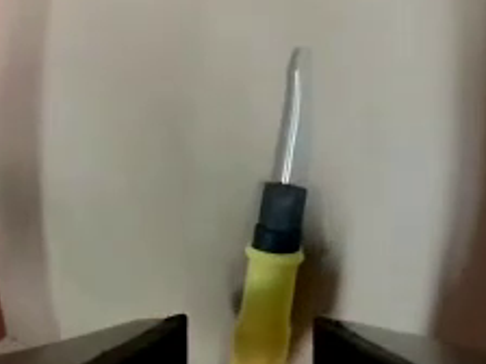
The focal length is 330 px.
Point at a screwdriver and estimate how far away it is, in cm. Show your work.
Location: (274, 254)
Endpoints: (245, 253), (301, 261)
Span in pixels = sqrt((301 - 245)^2 + (261 - 253)^2) = 57 px
True span ≈ 2.0 cm
Depth = focal length * true span / span in pixels = 330 * 2.0 / 57 = 11.6 cm
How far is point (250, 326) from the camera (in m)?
0.11
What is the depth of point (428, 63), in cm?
10.4
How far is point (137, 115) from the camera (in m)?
0.13
